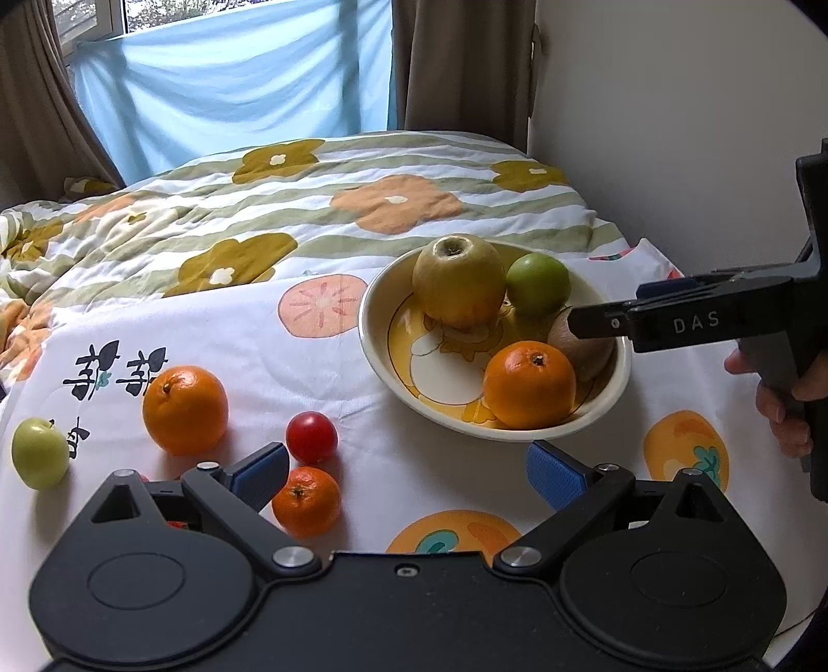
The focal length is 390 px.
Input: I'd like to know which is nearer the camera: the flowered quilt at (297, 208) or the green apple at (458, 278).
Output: The green apple.
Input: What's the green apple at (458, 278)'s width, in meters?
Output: Approximately 0.070 m.
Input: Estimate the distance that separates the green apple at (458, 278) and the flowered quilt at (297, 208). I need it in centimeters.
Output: Approximately 66.9 cm.
